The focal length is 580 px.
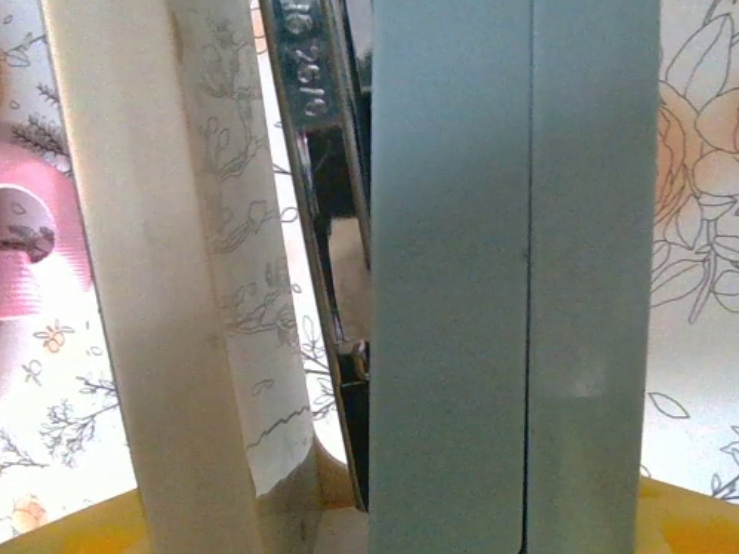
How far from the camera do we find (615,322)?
0.187 feet

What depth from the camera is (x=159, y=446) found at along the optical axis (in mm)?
61

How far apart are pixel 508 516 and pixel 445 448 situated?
0.010m

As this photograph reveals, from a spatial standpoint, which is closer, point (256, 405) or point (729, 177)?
point (256, 405)

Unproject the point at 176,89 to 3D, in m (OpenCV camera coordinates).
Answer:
(-0.018, -0.018, 0.056)

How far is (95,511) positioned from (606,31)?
3.24 inches

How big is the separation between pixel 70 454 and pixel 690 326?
0.206m

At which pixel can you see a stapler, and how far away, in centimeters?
(452, 261), 5.9 centimeters

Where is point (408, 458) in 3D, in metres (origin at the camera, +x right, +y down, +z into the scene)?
(0.004, 0.020, 0.062)

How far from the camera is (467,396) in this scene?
0.060m

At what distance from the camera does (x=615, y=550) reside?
0.196 feet

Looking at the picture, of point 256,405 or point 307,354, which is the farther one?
point 307,354

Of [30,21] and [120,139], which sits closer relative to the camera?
[120,139]

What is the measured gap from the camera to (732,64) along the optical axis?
127 millimetres

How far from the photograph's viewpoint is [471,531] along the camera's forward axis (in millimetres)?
62

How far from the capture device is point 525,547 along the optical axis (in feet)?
0.204

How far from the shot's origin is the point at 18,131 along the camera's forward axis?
0.211 meters

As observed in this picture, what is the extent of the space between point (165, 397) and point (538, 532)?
4.2 centimetres
